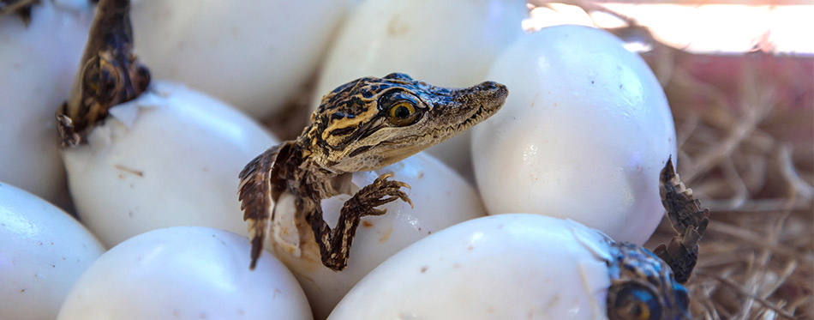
(1) Measure the white egg at 577,134 to the baby crocodile at 356,147, straight line. Answer in inches.
Solution: 2.0
(2) Give the 3D distance separating the spot at pixel 38,160 and the spot at pixel 490,145. Answer in inches.
Solution: 4.9
(3) How far from the camera would you say the baby crocodile at 356,147 is in inches?
Solution: 7.6
(4) The white egg at 577,134 is how far from the camera in inches?
Solution: 7.9
(5) The spot at pixel 38,160 is how far from the camera in inches?
Solution: 9.4
(6) What depth does the camera see the spot at pixel 505,147 at in inches?
Solution: 8.3
